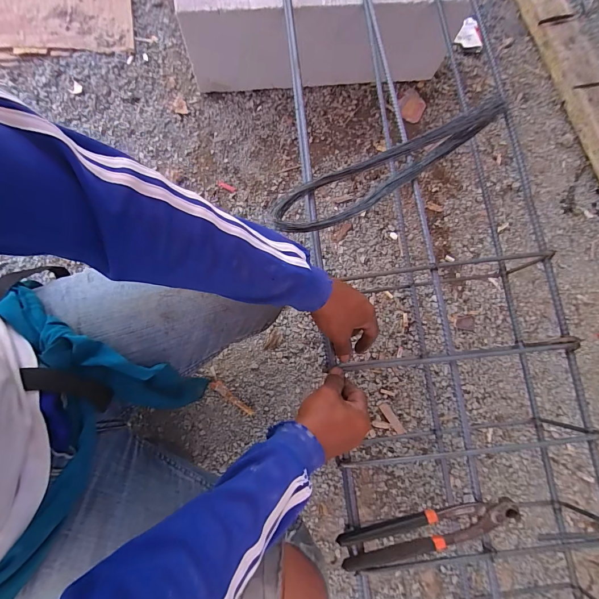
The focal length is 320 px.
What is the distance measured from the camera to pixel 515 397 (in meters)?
0.70

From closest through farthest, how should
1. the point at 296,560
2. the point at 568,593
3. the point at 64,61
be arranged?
the point at 296,560
the point at 568,593
the point at 64,61

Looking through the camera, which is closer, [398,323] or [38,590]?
[38,590]

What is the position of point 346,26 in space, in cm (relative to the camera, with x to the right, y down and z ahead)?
(9.7, -56.4, 66.4)

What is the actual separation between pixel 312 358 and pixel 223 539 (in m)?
0.44

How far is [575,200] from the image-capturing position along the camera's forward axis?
0.80 metres

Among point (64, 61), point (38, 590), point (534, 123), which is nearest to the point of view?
point (38, 590)

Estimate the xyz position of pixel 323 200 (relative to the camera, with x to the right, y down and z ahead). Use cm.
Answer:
(5.6, -23.5, 76.0)

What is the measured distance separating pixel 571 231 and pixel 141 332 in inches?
37.98

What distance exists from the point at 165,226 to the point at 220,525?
253 millimetres

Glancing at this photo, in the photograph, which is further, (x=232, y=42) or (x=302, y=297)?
(x=232, y=42)

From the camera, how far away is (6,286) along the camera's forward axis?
36.8 centimetres

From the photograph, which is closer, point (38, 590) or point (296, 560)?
point (38, 590)

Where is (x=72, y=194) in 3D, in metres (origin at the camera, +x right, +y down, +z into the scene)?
(-0.151, -0.070, 0.214)

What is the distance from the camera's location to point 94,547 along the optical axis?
319mm

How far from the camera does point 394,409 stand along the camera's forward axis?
26.95 inches

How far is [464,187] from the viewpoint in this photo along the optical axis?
2.620 feet

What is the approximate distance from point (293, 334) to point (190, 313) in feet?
1.08

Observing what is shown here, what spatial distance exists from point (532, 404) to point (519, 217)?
439mm

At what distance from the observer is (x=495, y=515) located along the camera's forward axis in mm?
391

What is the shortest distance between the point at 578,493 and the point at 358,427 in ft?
2.12

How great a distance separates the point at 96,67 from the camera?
75.2 cm

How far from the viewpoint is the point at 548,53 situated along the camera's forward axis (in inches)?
33.39
